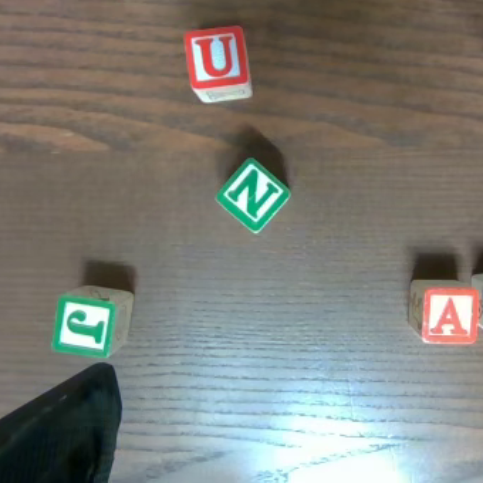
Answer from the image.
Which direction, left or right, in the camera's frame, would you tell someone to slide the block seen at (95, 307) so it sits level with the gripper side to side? Right.
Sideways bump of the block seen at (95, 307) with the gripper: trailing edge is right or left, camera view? Right.
